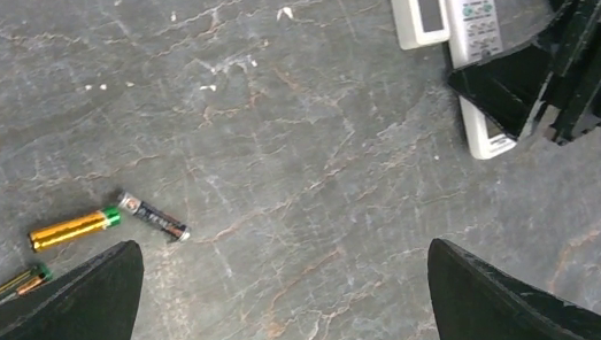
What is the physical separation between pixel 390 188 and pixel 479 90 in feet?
0.312

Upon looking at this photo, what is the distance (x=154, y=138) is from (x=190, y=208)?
0.043m

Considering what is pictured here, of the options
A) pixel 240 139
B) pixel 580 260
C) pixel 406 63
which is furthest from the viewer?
pixel 580 260

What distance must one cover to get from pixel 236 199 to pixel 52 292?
0.639 feet

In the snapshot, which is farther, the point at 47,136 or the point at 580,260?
the point at 580,260

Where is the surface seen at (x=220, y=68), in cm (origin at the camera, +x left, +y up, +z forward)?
(4.7, 5.9, 28.9)

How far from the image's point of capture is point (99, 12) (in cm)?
25.3

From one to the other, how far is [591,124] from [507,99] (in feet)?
0.176

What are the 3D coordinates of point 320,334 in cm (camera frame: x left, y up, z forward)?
(-1.3, -10.9, 32.5)

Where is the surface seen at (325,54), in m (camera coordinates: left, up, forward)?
(-0.016, 0.075, 0.330)

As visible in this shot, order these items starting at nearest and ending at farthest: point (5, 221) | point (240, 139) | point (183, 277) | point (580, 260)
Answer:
point (5, 221), point (183, 277), point (240, 139), point (580, 260)

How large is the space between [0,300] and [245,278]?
0.129 m

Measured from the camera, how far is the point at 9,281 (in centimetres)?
22.5

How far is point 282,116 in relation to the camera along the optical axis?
311 mm

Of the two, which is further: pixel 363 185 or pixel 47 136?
pixel 363 185

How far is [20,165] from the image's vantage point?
232mm

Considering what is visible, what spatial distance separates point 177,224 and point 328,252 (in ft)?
0.356

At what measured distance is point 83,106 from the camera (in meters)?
0.248

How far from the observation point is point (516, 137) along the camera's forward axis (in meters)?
0.335

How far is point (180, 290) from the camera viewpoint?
274 millimetres

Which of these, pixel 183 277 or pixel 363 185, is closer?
pixel 183 277

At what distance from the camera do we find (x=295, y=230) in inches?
12.42

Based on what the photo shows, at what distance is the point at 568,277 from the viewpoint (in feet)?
1.587
